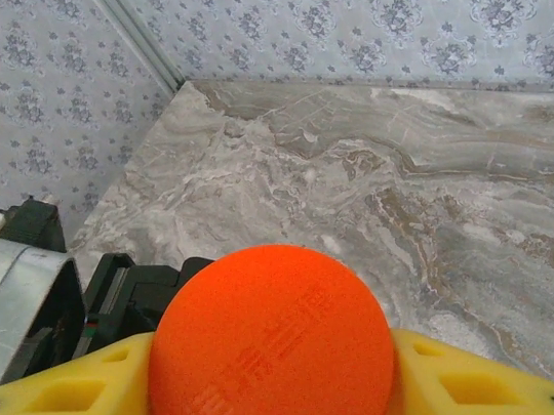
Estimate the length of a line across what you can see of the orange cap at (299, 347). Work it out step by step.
Actual size: about 4.8 cm
Opposite edges: (153, 347), (392, 347)
Size in the image = 392 - 153 = 239 px
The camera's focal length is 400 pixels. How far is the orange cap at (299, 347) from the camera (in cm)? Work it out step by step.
Depth = focal length * actual size / size in the image = 400 * 4.8 / 239 = 8.0 cm
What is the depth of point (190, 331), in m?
0.08
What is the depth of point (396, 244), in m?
0.44
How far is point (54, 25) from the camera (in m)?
0.65
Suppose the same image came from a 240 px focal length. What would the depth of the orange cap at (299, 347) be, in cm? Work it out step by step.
Depth = focal length * actual size / size in the image = 240 * 4.8 / 239 = 4.8 cm
